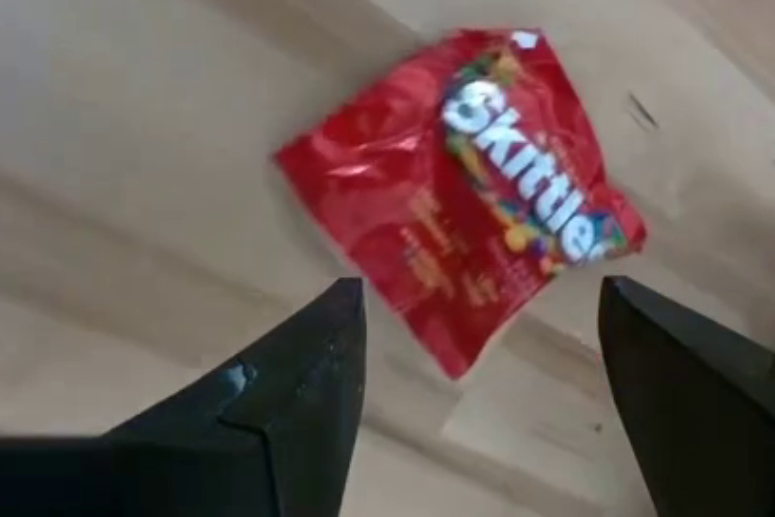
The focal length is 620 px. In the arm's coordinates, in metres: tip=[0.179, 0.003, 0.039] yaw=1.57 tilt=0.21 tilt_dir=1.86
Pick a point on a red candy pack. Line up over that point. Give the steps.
Red candy pack: pixel (447, 173)
Spot straight below the gripper: (451, 234)
Gap right in the image ≈ -0.001 m
Gap up in the image ≈ 0.014 m
Image right, in the arm's axes = (cos(yaw), sin(yaw)) = (cos(1.57), sin(1.57)) = (0.001, 1.000)
Image up, in the arm's axes = (-sin(yaw), cos(yaw)) = (-1.000, 0.001)
Move = gap right × image right + gap up × image up = -0.001 × (0.001, 1.000) + 0.014 × (-1.000, 0.001) = (-0.014, -0.001) m
Goal = tip + move = (0.179, 0.003) + (-0.014, -0.001) = (0.165, 0.002) m
Length of the move = √((-0.014)² + (-0.001)²) = 0.014 m
Lined up before moving (within 0.02 m)? 0.014 < 0.02, so yes
